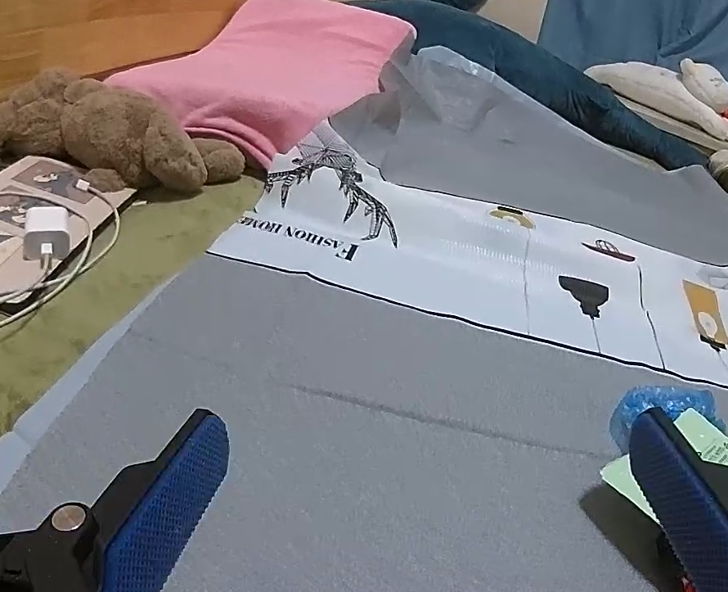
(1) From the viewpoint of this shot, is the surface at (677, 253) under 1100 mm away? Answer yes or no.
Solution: Yes.
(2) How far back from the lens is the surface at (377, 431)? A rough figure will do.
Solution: ~29 cm.
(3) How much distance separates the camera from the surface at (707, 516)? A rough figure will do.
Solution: ~7 cm.
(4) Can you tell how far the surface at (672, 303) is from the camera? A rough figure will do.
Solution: ~48 cm.
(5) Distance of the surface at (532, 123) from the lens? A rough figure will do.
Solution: ~97 cm.
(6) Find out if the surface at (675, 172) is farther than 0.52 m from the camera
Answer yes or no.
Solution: Yes.
